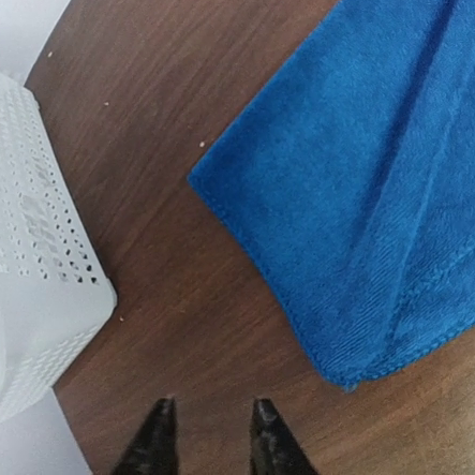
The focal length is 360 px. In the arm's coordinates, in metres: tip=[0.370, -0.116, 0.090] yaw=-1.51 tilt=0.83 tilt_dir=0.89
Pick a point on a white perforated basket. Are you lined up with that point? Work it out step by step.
White perforated basket: at (15, 290)
Where the gripper would land if lowered vertically: (314, 361)
Gap right in the image ≈ -0.112 m
Gap up in the image ≈ 0.029 m
Image right, in the arm's axes = (cos(yaw), sin(yaw)) = (cos(-1.51), sin(-1.51)) = (0.061, -0.998)
Image up, in the arm's axes = (-sin(yaw), cos(yaw)) = (0.998, 0.061)
Move = gap right · image right + gap up · image up = -0.112 · (0.061, -0.998) + 0.029 · (0.998, 0.061) = (0.022, 0.114) m
Goal = tip + move = (0.370, -0.116) + (0.022, 0.114) = (0.392, -0.002) m
Length of the move = √(0.022² + 0.114²) = 0.116 m
Lined up (within 0.02 m)? 0.116 ≥ 0.02, so no
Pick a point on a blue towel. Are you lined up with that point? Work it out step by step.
Blue towel: at (375, 180)
Where the gripper would land if lowered vertically: (314, 361)
Gap right in the image ≈ 0.029 m
Gap up in the image ≈ 0.077 m
Image right, in the arm's axes = (cos(yaw), sin(yaw)) = (cos(-1.51), sin(-1.51)) = (0.061, -0.998)
Image up, in the arm's axes = (-sin(yaw), cos(yaw)) = (0.998, 0.061)
Move = gap right · image right + gap up · image up = 0.029 · (0.061, -0.998) + 0.077 · (0.998, 0.061) = (0.079, -0.024) m
Goal = tip + move = (0.370, -0.116) + (0.079, -0.024) = (0.449, -0.140) m
Length of the move = √(0.079² + (-0.024)²) = 0.083 m
Lined up (within 0.02 m)? 0.083 ≥ 0.02, so no
